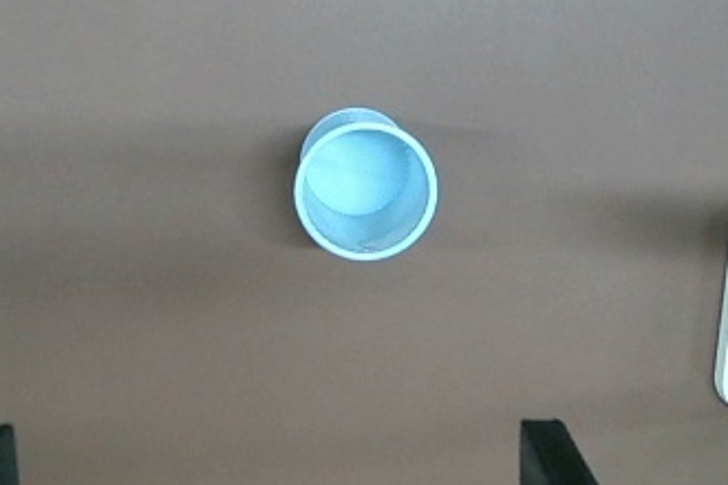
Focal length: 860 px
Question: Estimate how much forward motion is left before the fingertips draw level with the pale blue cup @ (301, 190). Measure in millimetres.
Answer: ~377mm

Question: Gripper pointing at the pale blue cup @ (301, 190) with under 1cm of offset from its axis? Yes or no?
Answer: no

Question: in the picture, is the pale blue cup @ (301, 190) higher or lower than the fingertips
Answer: higher

